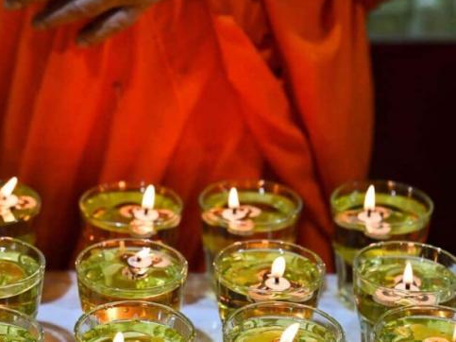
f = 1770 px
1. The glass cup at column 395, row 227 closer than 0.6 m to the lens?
no
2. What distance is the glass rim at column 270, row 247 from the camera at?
1.19 m
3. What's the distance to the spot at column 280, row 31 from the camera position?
1.36 m
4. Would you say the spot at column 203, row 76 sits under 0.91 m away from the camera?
no
